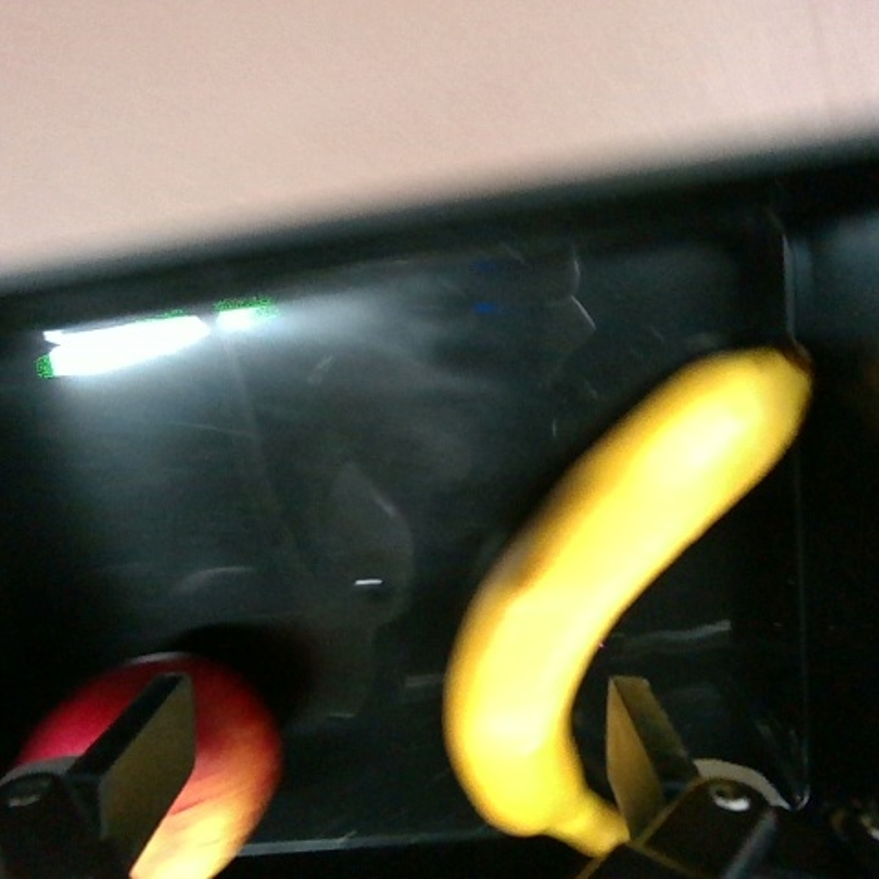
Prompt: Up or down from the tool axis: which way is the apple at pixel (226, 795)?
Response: down

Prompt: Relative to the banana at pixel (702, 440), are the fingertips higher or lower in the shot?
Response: lower

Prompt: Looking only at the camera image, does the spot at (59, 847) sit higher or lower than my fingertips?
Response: lower

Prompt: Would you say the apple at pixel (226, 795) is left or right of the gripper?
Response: left

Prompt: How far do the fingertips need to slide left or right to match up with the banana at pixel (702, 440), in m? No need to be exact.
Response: right 0.08 meters

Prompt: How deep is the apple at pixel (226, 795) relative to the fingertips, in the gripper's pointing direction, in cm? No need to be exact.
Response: 5 centimeters

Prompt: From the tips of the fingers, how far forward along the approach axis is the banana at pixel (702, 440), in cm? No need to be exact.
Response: 4 centimeters

